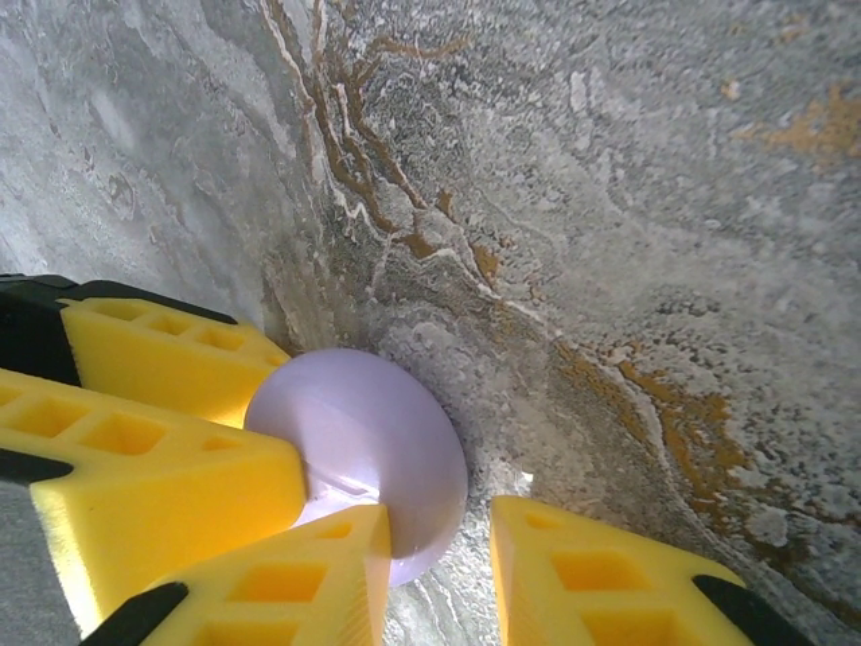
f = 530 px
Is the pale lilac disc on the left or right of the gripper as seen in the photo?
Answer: Left, no doubt.
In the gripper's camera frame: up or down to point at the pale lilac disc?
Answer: Up in the wrist-cam view.
